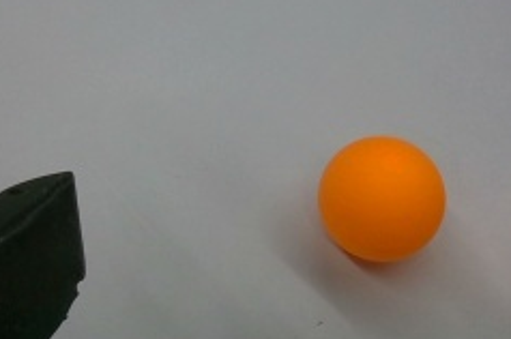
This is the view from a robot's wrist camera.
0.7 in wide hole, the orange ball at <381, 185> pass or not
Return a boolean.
false
